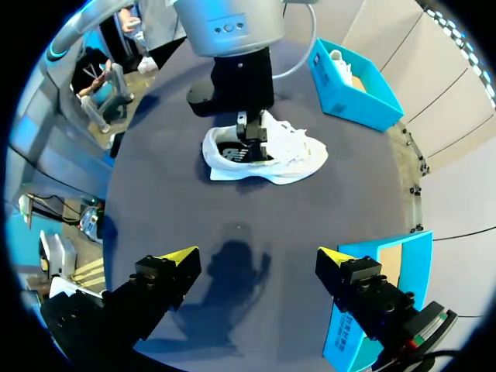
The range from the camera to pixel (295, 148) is 12.3 inches.
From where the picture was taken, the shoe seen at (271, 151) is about 11.7 inches away.
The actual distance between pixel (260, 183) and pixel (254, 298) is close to 10.5 inches.
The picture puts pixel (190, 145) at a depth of 15.1 inches.
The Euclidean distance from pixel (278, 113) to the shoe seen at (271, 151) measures 8.3 inches.
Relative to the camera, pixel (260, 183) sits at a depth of 14.9 inches.
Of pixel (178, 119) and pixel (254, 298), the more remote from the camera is pixel (178, 119).
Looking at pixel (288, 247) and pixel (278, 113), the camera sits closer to pixel (288, 247).
